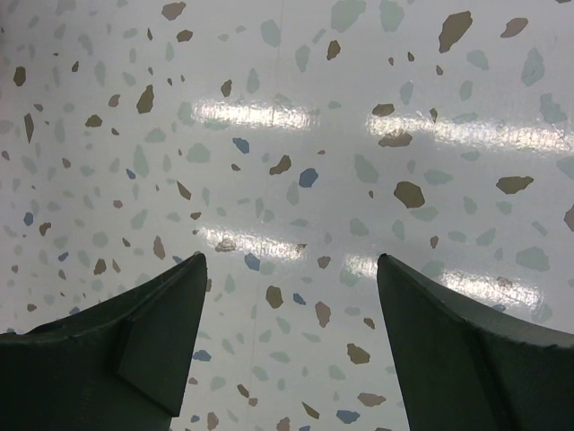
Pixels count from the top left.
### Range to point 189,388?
32.8cm

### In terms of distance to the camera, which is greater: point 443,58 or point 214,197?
point 214,197

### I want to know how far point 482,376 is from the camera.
6.7cm

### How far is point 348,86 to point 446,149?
7.6cm

